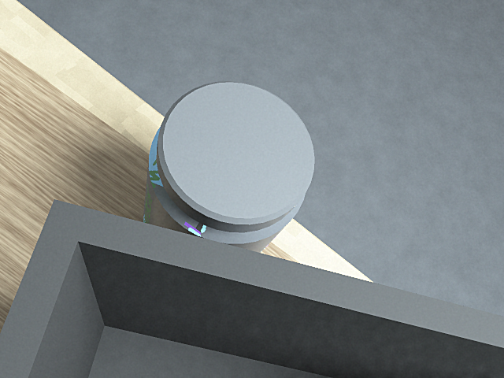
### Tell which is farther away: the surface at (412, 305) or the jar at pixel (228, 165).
the jar at pixel (228, 165)

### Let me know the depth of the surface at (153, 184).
8.5 in

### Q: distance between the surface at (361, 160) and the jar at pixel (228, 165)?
42.7 in

